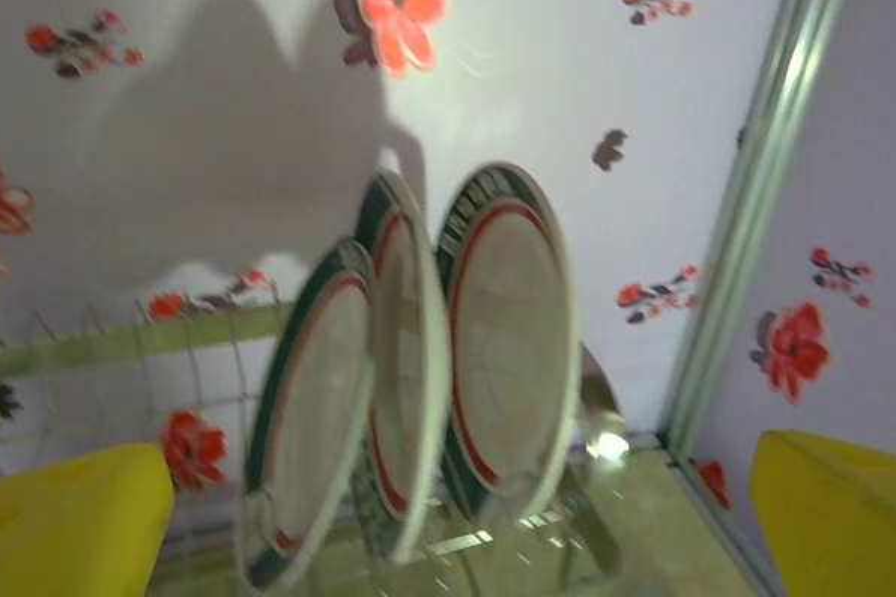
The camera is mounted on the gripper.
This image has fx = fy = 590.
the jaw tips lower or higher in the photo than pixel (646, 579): Higher.
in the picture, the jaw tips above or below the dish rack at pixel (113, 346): Below.
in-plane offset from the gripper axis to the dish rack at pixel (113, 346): Left 232 millimeters, down 162 millimeters.
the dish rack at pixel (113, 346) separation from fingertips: 384 millimeters.
